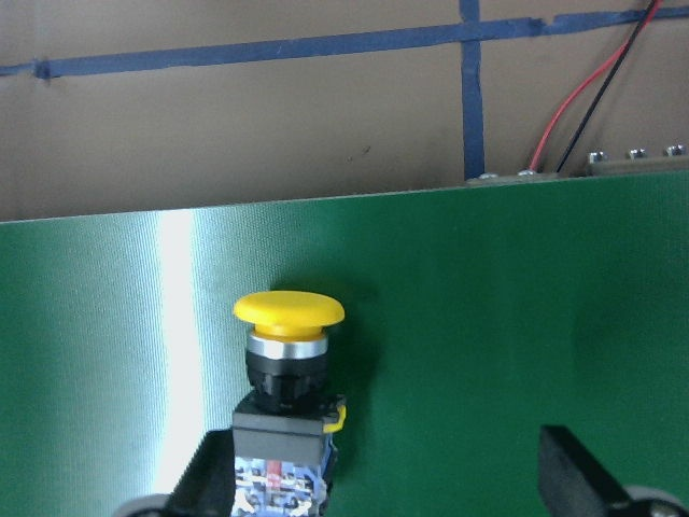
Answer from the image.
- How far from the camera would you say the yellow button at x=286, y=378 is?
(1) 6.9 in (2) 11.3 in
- 1
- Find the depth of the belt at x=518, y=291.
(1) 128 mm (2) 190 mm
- 2
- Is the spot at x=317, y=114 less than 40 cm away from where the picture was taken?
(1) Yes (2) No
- 1
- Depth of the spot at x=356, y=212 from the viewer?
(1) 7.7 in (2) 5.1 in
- 1
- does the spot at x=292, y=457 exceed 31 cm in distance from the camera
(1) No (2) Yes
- 1
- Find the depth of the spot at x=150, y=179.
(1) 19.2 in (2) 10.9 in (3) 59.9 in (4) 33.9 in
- 2
